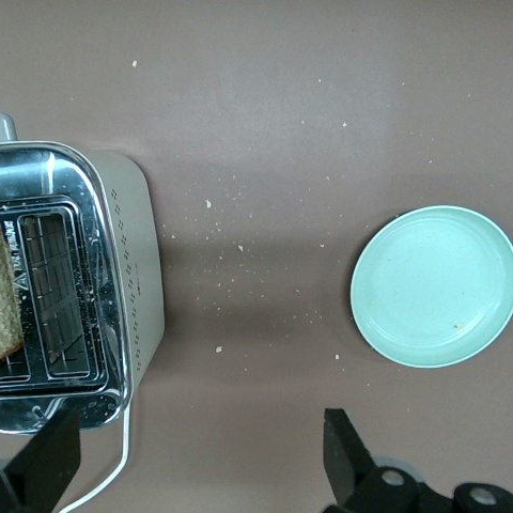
Question: Which of the image's two halves, left or right, should you print if you want the toaster out of the print?
Answer: right

Question: To get the toaster farther from the gripper, should someone slide it right or left in the camera image?
Answer: left

